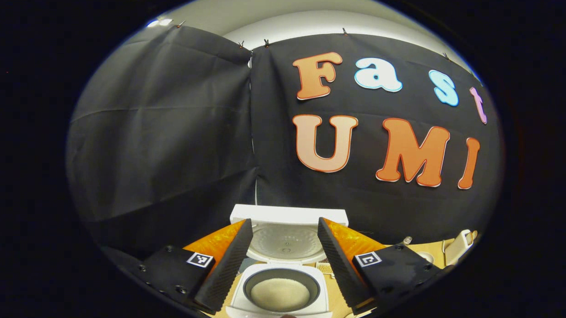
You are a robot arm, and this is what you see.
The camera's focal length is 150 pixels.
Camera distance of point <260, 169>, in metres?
It's about 0.957 m away.
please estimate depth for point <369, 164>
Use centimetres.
57.1 cm, roughly.
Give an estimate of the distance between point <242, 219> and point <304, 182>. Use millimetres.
I'd say 585 mm.
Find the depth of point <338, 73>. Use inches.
I'd say 23.1 in.
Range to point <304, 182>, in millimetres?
Looks like 799 mm.
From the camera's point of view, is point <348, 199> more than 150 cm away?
No.
